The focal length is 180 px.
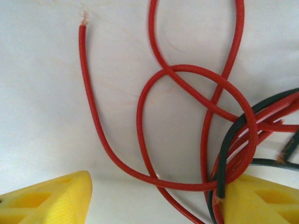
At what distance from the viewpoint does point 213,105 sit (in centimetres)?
8.3

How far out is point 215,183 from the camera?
0.08 meters

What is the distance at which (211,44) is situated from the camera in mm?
81

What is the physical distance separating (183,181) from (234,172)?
29 mm

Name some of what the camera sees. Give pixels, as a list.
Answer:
- black strand (224, 148)

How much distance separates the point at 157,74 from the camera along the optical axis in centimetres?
8.7

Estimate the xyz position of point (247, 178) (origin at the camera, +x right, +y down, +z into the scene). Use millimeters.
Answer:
(42, 29, 79)

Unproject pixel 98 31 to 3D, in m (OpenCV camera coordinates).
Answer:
(-0.025, -0.039, 0.088)

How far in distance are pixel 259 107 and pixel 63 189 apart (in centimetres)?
8.6

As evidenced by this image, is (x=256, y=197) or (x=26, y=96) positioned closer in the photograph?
(x=256, y=197)

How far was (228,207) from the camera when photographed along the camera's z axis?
0.260ft

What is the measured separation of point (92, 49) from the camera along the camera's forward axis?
0.09m

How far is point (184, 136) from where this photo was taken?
0.301 ft

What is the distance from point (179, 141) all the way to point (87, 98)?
0.171 feet

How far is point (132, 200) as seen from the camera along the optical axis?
0.10 metres

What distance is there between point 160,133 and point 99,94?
0.123ft

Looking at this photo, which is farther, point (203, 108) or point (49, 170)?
point (49, 170)
